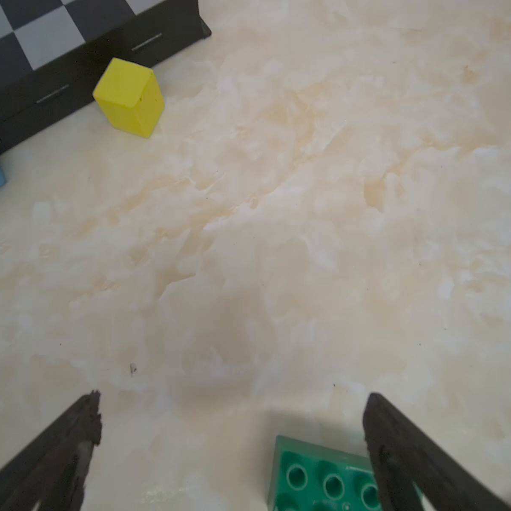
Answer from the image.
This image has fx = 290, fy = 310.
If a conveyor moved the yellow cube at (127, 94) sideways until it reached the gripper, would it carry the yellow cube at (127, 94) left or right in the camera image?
right

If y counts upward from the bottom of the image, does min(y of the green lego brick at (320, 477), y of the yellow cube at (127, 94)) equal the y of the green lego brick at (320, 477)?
yes

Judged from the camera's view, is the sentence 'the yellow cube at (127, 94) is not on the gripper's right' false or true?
true

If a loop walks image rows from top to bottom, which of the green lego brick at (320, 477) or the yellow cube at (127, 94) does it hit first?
the yellow cube

